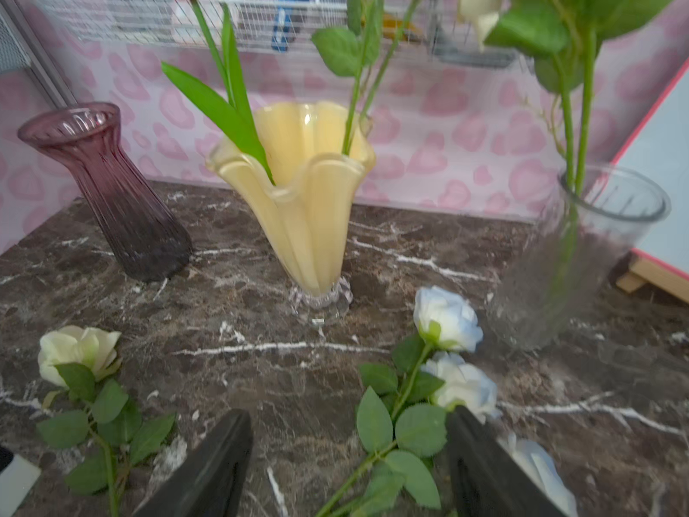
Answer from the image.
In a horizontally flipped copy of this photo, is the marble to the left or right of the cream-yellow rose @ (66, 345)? left
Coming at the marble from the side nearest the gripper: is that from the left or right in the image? left
